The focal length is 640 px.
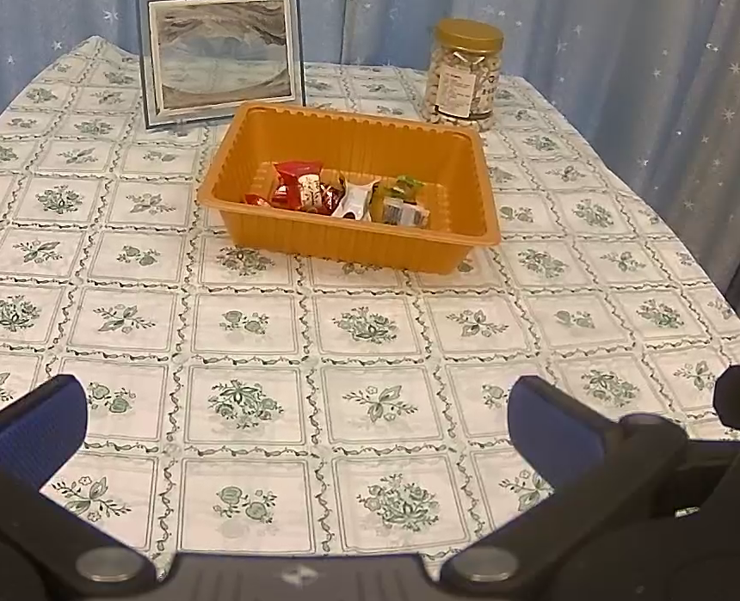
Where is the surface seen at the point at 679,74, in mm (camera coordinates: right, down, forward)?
(619, -420, 1101)

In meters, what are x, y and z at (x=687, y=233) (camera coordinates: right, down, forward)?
(0.829, -0.152, 1.525)

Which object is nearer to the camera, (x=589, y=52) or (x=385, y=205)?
(x=385, y=205)

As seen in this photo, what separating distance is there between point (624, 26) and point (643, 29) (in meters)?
0.041

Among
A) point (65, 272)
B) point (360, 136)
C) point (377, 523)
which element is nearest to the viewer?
point (377, 523)

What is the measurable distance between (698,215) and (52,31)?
150.9 cm

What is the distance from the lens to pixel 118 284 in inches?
20.98

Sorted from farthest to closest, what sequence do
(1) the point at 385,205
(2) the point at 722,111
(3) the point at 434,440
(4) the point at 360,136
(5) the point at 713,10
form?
(2) the point at 722,111
(5) the point at 713,10
(4) the point at 360,136
(1) the point at 385,205
(3) the point at 434,440

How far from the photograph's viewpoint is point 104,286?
0.528 m

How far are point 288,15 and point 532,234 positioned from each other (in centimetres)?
41.7

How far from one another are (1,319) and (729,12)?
1403 millimetres

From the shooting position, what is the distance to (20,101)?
2.495ft

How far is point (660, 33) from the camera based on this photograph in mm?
1066

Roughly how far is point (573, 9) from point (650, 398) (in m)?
0.866

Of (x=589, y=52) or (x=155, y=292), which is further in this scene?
(x=589, y=52)

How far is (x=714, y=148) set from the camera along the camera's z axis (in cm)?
137.5

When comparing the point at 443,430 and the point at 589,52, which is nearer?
the point at 443,430

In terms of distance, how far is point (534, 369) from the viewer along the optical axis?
52.8cm

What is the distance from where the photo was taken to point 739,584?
2.20 inches

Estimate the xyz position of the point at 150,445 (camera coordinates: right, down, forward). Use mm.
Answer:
(-148, 103, 417)

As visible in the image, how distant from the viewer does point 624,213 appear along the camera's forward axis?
0.744m

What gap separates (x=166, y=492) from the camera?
1.287 ft

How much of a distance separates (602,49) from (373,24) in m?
0.484
